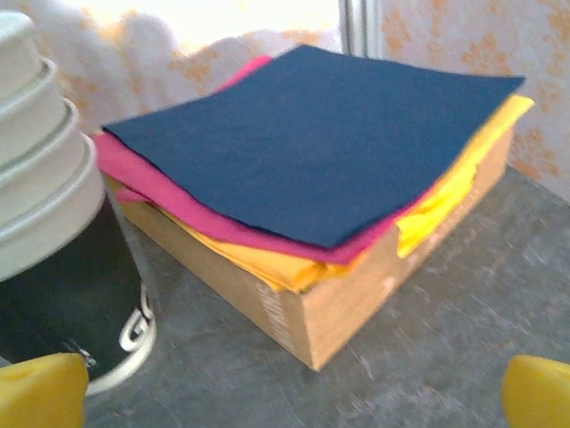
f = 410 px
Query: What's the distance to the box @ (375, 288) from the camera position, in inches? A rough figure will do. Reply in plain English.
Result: The box @ (375, 288) lies at roughly 8 inches from the camera.
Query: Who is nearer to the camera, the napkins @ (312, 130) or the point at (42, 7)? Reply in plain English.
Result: For the napkins @ (312, 130) versus the point at (42, 7), closer to the camera is the napkins @ (312, 130).
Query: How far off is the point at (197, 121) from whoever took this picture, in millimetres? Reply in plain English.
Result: The point at (197, 121) lies at roughly 285 millimetres from the camera.
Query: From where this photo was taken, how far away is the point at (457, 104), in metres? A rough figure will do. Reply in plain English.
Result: The camera sees the point at (457, 104) at a depth of 0.25 metres.
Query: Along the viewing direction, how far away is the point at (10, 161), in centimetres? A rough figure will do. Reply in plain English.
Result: The point at (10, 161) appears at a camera distance of 13 centimetres.
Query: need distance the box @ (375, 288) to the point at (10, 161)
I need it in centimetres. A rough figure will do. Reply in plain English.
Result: The distance from the box @ (375, 288) to the point at (10, 161) is 16 centimetres.
